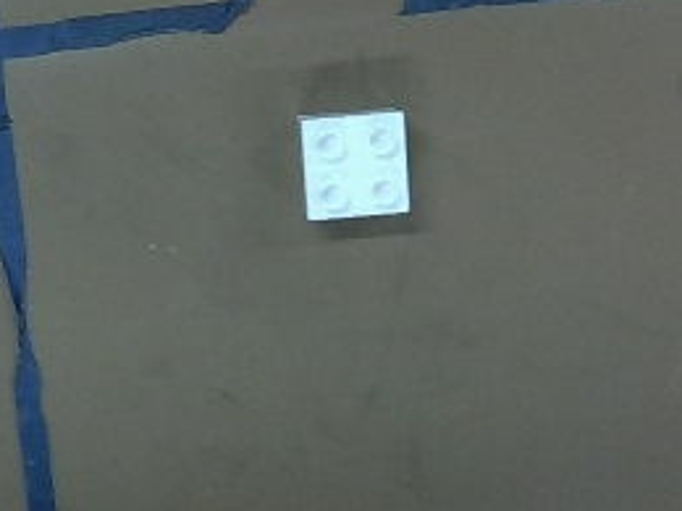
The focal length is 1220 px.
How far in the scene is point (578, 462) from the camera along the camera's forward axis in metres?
0.423

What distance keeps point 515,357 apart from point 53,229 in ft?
0.520

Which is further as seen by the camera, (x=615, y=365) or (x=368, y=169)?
(x=615, y=365)

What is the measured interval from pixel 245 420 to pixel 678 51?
185mm

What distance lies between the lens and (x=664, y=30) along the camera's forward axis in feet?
1.311

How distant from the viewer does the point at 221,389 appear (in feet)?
1.334

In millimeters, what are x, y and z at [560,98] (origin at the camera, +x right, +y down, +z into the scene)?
(70, -51, 400)

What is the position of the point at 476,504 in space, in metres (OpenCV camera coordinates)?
(0.045, 0.084, 0.422)

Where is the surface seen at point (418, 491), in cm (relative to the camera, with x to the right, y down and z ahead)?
(2.6, 8.0, 41.9)

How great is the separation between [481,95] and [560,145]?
0.100 ft

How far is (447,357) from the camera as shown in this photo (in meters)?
0.412

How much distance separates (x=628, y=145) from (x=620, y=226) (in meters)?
0.027

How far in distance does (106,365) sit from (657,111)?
0.649 ft

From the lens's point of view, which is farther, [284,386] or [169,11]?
[284,386]

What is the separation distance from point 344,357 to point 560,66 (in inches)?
4.63

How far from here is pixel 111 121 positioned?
1.271 feet

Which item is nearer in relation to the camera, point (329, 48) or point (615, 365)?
point (329, 48)

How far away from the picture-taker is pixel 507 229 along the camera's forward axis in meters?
0.406

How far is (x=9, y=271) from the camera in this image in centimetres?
39.2

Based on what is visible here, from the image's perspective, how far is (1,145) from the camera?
15.16 inches

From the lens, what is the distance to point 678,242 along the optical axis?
413 millimetres
